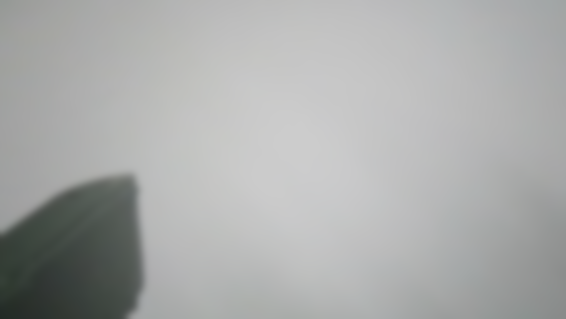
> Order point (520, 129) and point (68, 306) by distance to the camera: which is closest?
Point (68, 306).
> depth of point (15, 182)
Around 183 mm.
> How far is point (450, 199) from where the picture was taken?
Around 150 mm.
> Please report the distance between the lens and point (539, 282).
Around 132 mm.
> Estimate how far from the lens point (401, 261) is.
Around 142 mm.
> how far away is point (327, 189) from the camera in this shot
Around 160 mm.
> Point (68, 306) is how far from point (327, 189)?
Around 99 mm.
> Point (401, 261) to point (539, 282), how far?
Around 38 mm.
